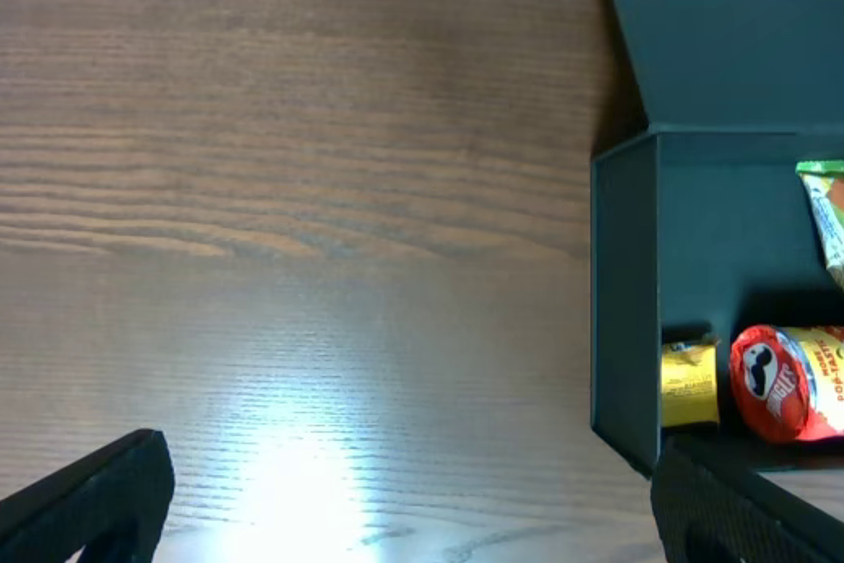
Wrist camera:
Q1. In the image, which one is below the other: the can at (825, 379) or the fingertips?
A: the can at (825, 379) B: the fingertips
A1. B

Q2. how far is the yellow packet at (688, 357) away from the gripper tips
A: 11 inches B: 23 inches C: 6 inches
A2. A

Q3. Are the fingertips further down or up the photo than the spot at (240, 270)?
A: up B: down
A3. B

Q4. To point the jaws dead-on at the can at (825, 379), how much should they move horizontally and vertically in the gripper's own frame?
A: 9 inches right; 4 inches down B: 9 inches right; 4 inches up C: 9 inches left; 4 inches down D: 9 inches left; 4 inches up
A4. A

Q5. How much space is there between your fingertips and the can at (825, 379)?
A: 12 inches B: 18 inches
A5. A

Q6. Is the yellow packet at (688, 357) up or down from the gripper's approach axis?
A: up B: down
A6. B

